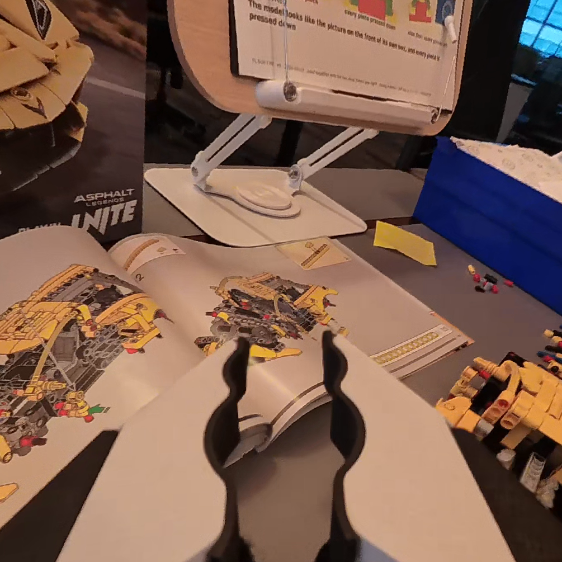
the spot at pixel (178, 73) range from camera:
246.2 centimetres
